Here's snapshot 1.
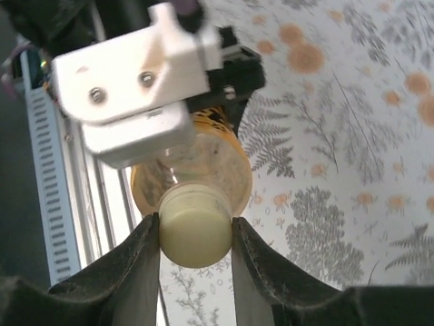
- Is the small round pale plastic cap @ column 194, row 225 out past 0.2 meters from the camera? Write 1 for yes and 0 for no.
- 0
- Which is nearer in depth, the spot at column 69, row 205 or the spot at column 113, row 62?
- Between the spot at column 69, row 205 and the spot at column 113, row 62, the one more in the foreground is the spot at column 113, row 62.
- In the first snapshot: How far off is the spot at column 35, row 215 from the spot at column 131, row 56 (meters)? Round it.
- As the crow flies, the spot at column 131, row 56 to the spot at column 35, row 215 is 0.39 meters.
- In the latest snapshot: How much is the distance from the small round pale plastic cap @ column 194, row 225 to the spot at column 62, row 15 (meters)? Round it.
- Measured point to point, the small round pale plastic cap @ column 194, row 225 and the spot at column 62, row 15 are 0.37 meters apart.
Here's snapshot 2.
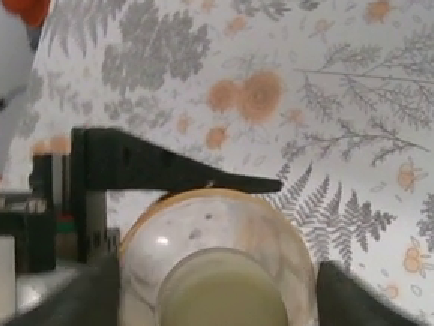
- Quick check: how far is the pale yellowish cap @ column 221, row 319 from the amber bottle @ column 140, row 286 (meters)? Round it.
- In the real scene, the pale yellowish cap @ column 221, row 319 and the amber bottle @ column 140, row 286 are separated by 0.04 meters, point to point.
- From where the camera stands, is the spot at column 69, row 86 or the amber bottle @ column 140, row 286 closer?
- Between the spot at column 69, row 86 and the amber bottle @ column 140, row 286, the lens is nearest to the amber bottle @ column 140, row 286.
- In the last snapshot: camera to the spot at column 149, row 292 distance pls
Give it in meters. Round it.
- The distance between the lens and the spot at column 149, row 292 is 0.16 meters.
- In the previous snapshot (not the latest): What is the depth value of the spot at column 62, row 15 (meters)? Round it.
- The camera is separated from the spot at column 62, row 15 by 0.40 meters.
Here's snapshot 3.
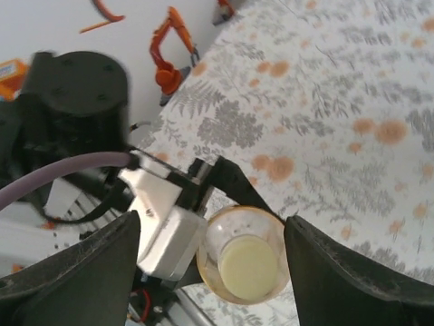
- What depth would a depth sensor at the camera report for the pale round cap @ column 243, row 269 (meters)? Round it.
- Along the camera's viewing axis, the pale round cap @ column 243, row 269 is 0.18 meters out.
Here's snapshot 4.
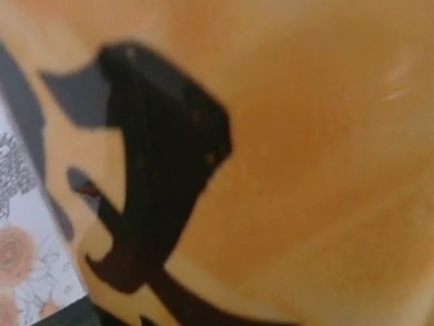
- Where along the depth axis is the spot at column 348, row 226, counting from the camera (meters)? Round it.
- The spot at column 348, row 226 sits 0.06 meters from the camera.
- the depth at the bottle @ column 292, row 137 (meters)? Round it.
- The camera sees the bottle @ column 292, row 137 at a depth of 0.05 meters.
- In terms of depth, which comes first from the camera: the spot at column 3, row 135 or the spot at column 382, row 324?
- Depth-wise, of the spot at column 3, row 135 and the spot at column 382, row 324, the nearer is the spot at column 382, row 324.
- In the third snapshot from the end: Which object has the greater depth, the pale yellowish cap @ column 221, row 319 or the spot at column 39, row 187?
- For the pale yellowish cap @ column 221, row 319 versus the spot at column 39, row 187, the deeper object is the spot at column 39, row 187.
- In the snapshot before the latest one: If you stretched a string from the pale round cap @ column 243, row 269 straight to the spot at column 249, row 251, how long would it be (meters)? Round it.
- The real-world distance between the pale round cap @ column 243, row 269 and the spot at column 249, row 251 is approximately 0.01 meters.
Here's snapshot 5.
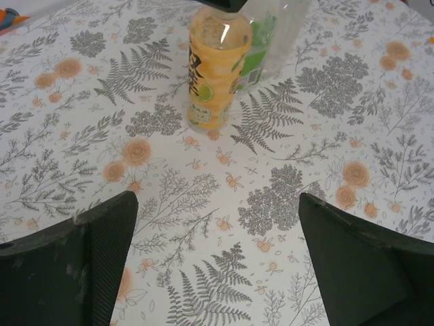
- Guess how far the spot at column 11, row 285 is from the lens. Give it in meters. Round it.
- In this image, the depth of the spot at column 11, row 285 is roughly 0.06 meters.
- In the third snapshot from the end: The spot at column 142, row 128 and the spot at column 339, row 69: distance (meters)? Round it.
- The real-world distance between the spot at column 142, row 128 and the spot at column 339, row 69 is approximately 0.49 meters.
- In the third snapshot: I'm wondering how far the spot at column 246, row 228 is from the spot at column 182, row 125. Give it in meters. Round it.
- The 3D distance between the spot at column 182, row 125 and the spot at column 246, row 228 comes to 0.59 meters.
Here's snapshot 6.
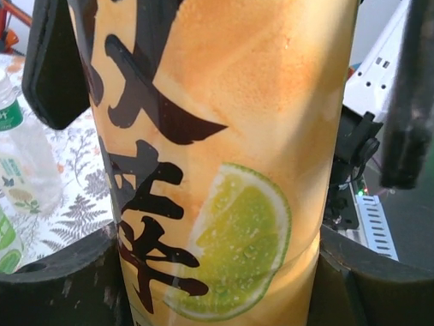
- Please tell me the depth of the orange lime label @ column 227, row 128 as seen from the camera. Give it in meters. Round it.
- In camera coordinates, the orange lime label @ column 227, row 128 has a depth of 0.06 meters.
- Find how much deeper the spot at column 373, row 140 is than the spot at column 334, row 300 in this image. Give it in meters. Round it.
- In this image, the spot at column 373, row 140 is behind the spot at column 334, row 300 by roughly 0.37 meters.
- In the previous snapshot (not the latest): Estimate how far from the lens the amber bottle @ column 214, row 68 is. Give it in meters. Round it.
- The z-distance from the camera to the amber bottle @ column 214, row 68 is 0.27 meters.
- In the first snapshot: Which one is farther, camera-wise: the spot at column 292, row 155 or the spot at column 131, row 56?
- Between the spot at column 292, row 155 and the spot at column 131, row 56, the more distant from the lens is the spot at column 292, row 155.
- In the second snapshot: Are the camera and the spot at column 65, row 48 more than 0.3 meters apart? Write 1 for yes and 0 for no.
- 1
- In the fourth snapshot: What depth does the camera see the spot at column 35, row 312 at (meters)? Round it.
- The scene depth at the spot at column 35, row 312 is 0.36 meters.
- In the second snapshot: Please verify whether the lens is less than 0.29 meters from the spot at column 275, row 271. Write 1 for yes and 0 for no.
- 1
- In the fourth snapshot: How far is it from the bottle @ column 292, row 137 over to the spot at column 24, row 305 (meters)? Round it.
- Measured in 3D, the distance from the bottle @ column 292, row 137 to the spot at column 24, row 305 is 0.36 meters.
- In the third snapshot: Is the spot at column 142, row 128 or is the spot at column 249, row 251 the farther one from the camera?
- Between the spot at column 249, row 251 and the spot at column 142, row 128, the one that lies farther from the camera is the spot at column 142, row 128.
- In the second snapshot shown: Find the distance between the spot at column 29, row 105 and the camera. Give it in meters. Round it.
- Seen from the camera, the spot at column 29, row 105 lies at a depth of 0.74 meters.
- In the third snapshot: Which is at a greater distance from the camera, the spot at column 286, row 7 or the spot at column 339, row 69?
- Measured from the camera, the farther of the spot at column 286, row 7 and the spot at column 339, row 69 is the spot at column 286, row 7.
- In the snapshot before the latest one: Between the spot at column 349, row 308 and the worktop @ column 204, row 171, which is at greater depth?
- Of the two, the spot at column 349, row 308 and the worktop @ column 204, row 171, the farther is the worktop @ column 204, row 171.
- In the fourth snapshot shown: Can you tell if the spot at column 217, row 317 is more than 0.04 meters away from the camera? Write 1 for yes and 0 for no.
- 1
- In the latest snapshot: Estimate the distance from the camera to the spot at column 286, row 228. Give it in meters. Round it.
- The z-distance from the camera to the spot at column 286, row 228 is 0.07 meters.
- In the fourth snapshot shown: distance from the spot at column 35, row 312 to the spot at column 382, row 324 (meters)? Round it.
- A straight line from the spot at column 35, row 312 to the spot at column 382, row 324 would be 0.34 meters long.
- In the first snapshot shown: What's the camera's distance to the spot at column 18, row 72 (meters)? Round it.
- Along the camera's viewing axis, the spot at column 18, row 72 is 0.52 meters out.
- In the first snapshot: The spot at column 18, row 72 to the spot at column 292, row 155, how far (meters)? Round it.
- The real-world distance between the spot at column 18, row 72 and the spot at column 292, row 155 is approximately 0.41 meters.
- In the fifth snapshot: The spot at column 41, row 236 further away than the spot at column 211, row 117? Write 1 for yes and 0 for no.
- 0
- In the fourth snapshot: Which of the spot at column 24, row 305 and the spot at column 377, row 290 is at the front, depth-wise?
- Weighing the spot at column 24, row 305 against the spot at column 377, row 290 for camera distance, the nearer is the spot at column 377, row 290.
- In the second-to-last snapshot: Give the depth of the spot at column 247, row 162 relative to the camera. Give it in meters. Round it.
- The spot at column 247, row 162 has a depth from the camera of 0.39 meters.
